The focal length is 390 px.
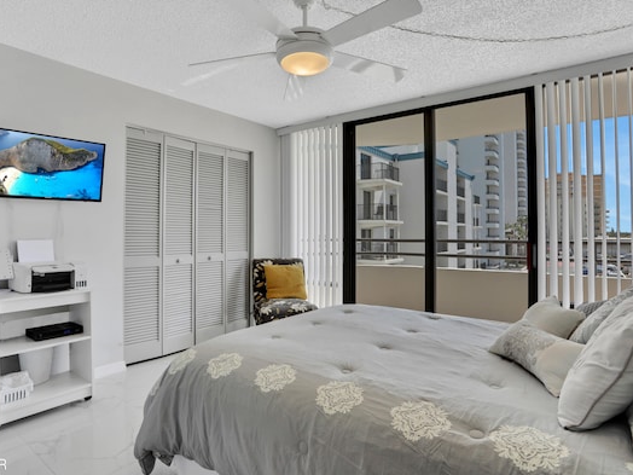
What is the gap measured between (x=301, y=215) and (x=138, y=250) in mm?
2004

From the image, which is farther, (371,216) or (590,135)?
(371,216)

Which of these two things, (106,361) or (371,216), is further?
(371,216)

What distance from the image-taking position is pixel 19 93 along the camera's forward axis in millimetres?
2744

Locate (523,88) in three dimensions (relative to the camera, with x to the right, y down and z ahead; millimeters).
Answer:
(1770, -1278, 3448)

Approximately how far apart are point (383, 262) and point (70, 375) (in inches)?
163

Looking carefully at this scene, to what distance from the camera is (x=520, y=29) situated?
8.56 feet

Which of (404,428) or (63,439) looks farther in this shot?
(63,439)

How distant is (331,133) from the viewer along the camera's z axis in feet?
15.2

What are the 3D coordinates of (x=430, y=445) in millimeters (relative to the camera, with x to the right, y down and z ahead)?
(303, 555, 1079)

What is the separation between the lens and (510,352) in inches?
63.9

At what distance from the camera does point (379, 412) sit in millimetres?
1204

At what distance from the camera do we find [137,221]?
11.7 ft

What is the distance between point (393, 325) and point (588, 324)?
2.84 ft

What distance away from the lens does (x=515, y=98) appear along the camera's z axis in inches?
165

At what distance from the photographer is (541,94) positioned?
3.37 m

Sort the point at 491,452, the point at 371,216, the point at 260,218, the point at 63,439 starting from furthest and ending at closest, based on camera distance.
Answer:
the point at 371,216 → the point at 260,218 → the point at 63,439 → the point at 491,452

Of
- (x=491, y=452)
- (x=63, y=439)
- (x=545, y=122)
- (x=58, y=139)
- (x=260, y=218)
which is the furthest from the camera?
(x=260, y=218)

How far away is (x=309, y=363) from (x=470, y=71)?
2870mm

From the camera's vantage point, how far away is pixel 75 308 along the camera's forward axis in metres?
2.90

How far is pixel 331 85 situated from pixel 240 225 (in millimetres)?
1940

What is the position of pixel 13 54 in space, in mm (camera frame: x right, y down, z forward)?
(-2190, -1320, 2703)

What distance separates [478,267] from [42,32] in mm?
5141
